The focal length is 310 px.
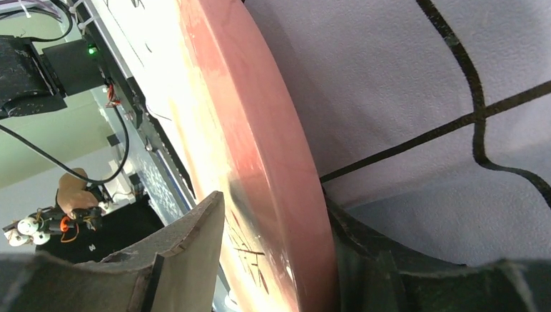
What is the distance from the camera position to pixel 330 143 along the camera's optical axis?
0.12 meters

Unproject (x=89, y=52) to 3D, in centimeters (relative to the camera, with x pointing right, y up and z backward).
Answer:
(-23.8, 13.3, -39.1)

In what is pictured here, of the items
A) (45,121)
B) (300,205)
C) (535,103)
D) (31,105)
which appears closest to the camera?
(535,103)

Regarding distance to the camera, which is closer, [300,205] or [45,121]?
[300,205]

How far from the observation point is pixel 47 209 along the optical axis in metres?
0.79

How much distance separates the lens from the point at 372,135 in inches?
3.97

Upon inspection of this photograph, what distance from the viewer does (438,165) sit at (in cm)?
8.6

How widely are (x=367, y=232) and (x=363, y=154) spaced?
0.092 feet

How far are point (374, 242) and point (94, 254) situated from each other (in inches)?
47.14

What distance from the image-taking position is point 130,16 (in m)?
0.26

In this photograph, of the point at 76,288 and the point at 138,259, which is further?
the point at 138,259

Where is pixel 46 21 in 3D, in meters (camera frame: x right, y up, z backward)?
(-0.514, 0.301, -0.682)

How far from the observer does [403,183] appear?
0.10 metres

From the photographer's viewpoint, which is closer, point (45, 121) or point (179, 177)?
point (179, 177)

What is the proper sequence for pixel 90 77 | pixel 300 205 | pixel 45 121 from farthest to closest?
pixel 45 121, pixel 90 77, pixel 300 205

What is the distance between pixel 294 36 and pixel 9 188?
224.1cm

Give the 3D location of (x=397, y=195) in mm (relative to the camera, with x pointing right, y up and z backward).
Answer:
(41, -13, -104)

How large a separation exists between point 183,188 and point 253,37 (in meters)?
0.35

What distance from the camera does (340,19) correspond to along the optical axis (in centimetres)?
9.0

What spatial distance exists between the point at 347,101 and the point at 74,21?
0.50m

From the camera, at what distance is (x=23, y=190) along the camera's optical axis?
1.75m

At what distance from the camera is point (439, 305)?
0.04m

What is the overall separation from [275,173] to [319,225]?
0.02 metres
